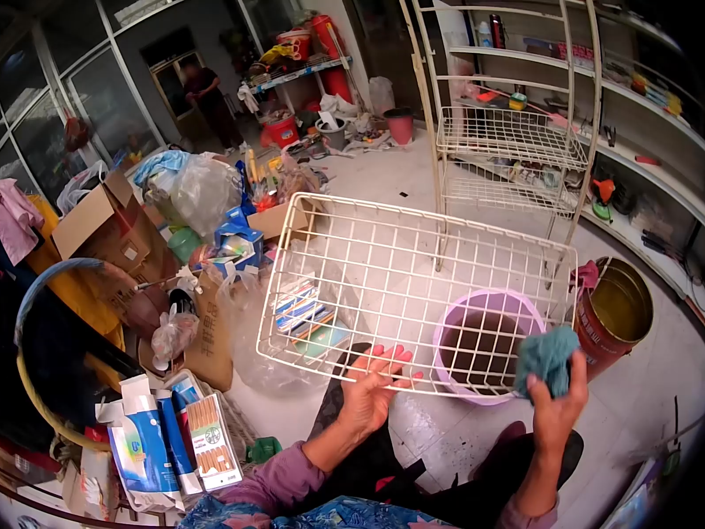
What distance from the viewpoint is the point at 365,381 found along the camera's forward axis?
12.95 inches

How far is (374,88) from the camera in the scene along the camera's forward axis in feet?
6.70

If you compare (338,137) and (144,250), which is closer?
(144,250)

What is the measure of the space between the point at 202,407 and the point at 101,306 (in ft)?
3.46

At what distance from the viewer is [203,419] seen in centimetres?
57.5

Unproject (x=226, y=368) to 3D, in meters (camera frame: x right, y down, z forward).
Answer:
(-0.494, 0.426, 0.949)

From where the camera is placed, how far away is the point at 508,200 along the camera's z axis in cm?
80.6

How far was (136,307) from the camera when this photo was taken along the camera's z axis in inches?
30.46

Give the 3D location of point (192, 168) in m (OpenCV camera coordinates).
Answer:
(-0.794, -0.484, 1.128)

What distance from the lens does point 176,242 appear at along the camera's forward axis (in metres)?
1.46

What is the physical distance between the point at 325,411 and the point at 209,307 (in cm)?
85.1

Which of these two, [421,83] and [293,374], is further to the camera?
[293,374]

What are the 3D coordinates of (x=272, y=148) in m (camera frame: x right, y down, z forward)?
(-0.836, -1.246, 2.609)

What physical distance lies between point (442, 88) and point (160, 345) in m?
1.89

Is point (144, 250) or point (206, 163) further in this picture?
point (206, 163)

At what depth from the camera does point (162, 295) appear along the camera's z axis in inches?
36.33

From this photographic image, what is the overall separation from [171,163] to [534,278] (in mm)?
1804

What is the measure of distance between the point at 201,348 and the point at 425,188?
1.43 metres

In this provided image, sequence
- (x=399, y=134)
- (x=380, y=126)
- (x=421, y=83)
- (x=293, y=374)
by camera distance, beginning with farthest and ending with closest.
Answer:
(x=380, y=126)
(x=399, y=134)
(x=293, y=374)
(x=421, y=83)

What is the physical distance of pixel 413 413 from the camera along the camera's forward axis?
0.77 meters

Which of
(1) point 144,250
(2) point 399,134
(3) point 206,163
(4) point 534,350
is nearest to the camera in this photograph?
(4) point 534,350

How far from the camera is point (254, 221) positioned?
128.2 cm

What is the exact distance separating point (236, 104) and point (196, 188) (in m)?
4.56
